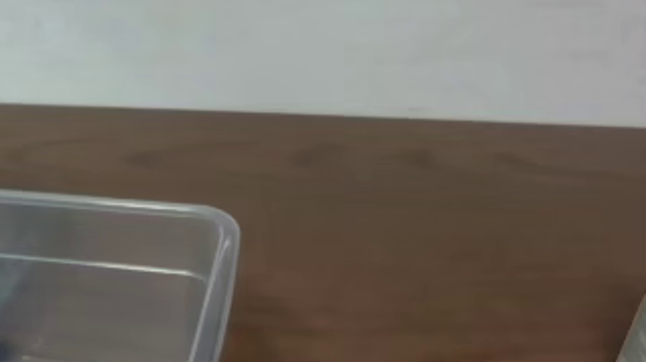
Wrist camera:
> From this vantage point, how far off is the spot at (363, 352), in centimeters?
About 35.1cm.
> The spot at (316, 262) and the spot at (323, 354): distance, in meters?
About 0.082m.
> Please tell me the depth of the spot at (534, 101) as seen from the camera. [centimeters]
About 60.9cm.
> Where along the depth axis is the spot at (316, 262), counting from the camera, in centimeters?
About 41.7cm.
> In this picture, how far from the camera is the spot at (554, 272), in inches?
About 16.9in.
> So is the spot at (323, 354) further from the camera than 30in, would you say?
No.
